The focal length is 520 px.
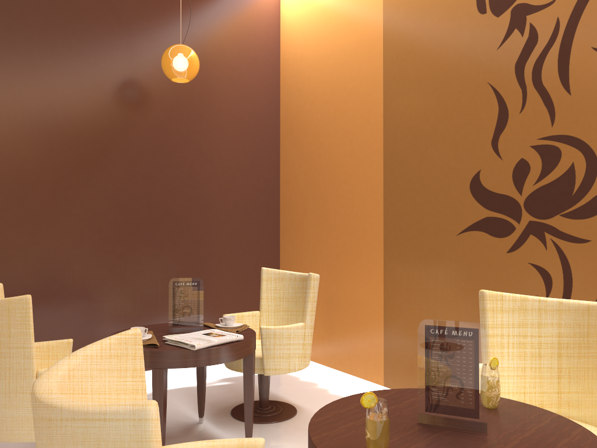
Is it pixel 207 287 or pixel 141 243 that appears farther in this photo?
pixel 207 287

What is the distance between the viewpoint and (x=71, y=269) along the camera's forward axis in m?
4.09

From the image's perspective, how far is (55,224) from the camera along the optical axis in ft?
13.2

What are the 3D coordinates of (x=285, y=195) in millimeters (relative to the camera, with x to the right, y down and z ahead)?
(-126, -291, 5209)

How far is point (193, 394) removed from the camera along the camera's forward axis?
163 inches

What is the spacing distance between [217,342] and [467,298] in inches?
65.2

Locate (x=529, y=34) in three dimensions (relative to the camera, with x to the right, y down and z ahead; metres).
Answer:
(1.36, -1.11, 3.04)

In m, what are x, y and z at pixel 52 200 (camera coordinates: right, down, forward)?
(-1.90, -0.18, 4.01)

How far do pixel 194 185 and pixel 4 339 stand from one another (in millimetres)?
2660

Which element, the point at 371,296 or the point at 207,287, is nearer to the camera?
the point at 371,296

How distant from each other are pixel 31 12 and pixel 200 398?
313 cm

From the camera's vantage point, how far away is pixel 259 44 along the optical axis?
5191 millimetres

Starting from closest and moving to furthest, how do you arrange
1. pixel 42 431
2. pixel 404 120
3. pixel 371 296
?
pixel 42 431 < pixel 404 120 < pixel 371 296

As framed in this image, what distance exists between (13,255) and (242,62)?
2.70 m

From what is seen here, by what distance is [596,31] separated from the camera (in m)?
2.73

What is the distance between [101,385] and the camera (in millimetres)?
1328

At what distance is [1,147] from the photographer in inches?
149

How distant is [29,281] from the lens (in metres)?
3.89

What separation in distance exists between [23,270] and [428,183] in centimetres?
306

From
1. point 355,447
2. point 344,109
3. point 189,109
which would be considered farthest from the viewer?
point 189,109

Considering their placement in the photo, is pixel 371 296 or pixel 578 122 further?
pixel 371 296

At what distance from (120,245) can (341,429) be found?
3215 millimetres

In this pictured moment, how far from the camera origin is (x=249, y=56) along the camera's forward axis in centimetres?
512
